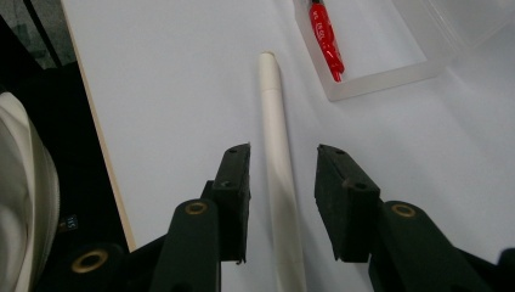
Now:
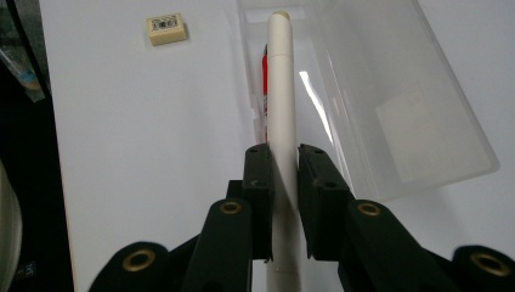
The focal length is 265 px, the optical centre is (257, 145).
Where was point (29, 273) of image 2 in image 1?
[72, 225]
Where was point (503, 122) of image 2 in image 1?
out of view
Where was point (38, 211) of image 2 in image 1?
[71, 165]
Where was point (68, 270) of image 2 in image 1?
[109, 220]
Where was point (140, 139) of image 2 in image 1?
[167, 42]
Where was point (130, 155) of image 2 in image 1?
[159, 58]
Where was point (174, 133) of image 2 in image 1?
[204, 30]
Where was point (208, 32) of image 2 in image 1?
out of view
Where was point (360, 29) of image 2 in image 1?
out of view
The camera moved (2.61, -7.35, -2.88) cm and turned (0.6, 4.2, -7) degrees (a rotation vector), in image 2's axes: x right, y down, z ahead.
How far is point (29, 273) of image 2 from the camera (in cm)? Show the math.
In image 1: (72, 225)
Lens distortion: small
Without the rotation = (72, 225) rotated by (-0.6, -4.2, 7) degrees = (32, 207)
Shift in y = 207 - 273 = -66 px
Pixels from centre = 207 - 145 = 62 px
Depth = (focal length * move down - pixels from centre * move ahead) / shift = (265 * (-7.35) - 62 * (-2.88)) / (-66) = (-1947.75 - (-178.56)) / (-66) = -1769.19 / (-66) = 26.8 cm
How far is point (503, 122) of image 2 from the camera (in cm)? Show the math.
In image 1: out of view, so can't triangulate
Depth by eye: about 22.5 cm
